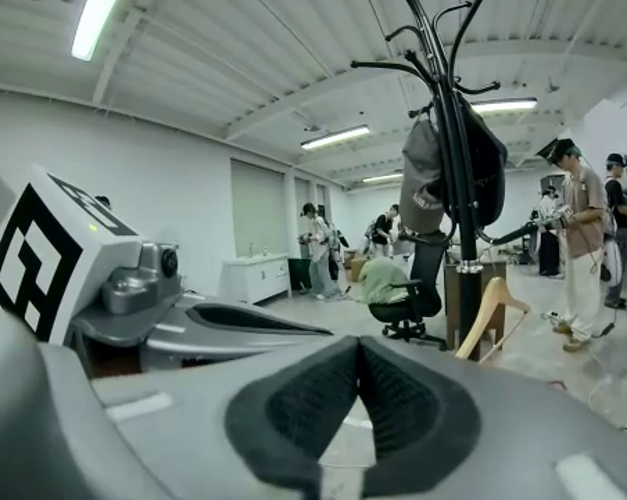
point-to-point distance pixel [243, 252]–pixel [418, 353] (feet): 13
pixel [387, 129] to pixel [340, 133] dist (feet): 4
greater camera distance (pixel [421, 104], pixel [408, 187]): pixel [421, 104]
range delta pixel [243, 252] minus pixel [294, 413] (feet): 12
